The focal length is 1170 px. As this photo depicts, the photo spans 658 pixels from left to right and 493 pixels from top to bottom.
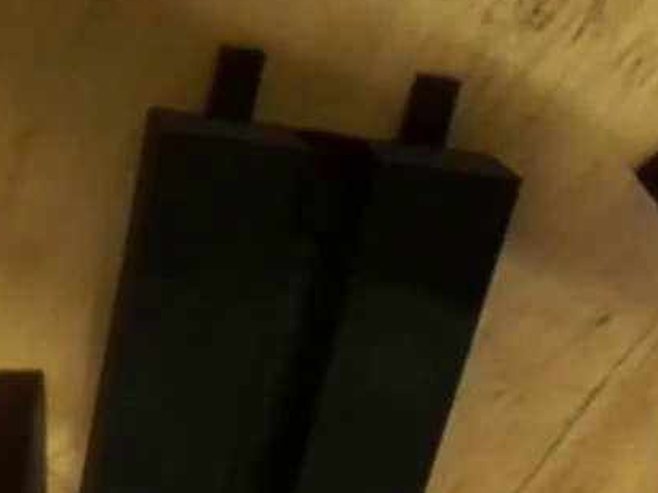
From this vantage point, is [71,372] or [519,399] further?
[519,399]

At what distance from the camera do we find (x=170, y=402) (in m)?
0.209

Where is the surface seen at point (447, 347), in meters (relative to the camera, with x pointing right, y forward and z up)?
(0.021, 0.217, -0.018)

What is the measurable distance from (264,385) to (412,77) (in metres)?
0.061

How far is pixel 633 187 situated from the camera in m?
0.228

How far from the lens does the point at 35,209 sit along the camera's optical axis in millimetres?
201

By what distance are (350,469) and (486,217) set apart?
5.4 cm

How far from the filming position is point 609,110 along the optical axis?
22.1 cm

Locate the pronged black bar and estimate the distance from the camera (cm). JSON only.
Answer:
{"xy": [286, 358], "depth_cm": 21.5}

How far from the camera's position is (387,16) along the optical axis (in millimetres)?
203

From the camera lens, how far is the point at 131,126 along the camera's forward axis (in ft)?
0.656

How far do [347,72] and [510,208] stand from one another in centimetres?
3.6

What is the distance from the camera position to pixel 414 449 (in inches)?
8.80

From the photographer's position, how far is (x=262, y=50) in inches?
7.86

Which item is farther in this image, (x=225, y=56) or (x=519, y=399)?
(x=519, y=399)

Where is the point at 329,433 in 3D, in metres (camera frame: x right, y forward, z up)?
(0.000, 0.217, -0.034)
